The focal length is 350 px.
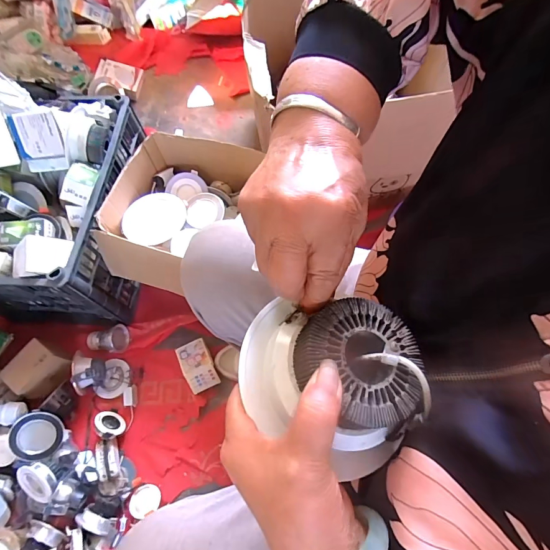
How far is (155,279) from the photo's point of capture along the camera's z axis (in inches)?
28.92

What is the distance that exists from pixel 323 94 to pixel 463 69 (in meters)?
0.11

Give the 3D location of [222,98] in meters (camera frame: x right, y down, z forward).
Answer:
(-0.187, -0.629, 1.236)

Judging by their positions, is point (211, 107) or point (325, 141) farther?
point (211, 107)

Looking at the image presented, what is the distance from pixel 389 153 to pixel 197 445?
753 mm

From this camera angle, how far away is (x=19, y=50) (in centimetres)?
117.0

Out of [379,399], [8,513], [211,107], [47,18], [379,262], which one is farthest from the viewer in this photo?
[47,18]

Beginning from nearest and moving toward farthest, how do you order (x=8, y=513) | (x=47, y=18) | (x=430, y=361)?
(x=430, y=361)
(x=8, y=513)
(x=47, y=18)

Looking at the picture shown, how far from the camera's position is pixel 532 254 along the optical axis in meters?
0.18

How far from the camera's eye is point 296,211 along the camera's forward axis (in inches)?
7.19

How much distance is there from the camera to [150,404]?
0.81 m

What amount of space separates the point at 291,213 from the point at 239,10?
1.26m

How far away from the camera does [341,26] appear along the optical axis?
22.4 centimetres

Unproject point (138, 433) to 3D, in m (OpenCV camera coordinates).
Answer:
(-0.307, 0.356, 0.780)

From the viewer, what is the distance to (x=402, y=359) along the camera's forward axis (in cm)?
20.9

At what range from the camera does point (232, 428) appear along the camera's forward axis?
218 mm

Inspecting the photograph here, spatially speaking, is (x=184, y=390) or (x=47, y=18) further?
(x=47, y=18)

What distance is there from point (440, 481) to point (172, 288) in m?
0.62

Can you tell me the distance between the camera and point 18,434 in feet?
2.29

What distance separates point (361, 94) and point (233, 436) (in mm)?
228

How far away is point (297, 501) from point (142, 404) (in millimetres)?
732

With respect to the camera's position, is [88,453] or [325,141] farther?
[88,453]

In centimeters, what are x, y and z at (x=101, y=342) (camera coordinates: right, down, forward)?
(-41.3, 16.1, 82.7)
